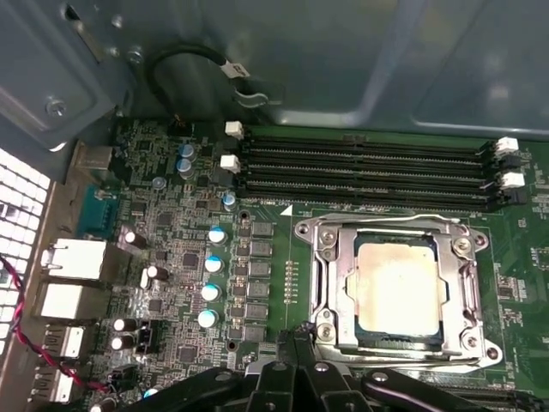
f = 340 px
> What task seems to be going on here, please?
A robot or hand-held gripper seems to be working on parts of a computer's motherboard inside its case.
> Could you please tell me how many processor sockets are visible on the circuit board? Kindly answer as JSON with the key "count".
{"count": 1}
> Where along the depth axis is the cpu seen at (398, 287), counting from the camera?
6.6 inches
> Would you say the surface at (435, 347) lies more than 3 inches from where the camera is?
yes
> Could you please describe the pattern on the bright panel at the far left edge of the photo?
A grid of small openings
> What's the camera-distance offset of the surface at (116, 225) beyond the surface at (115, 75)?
1.5 inches
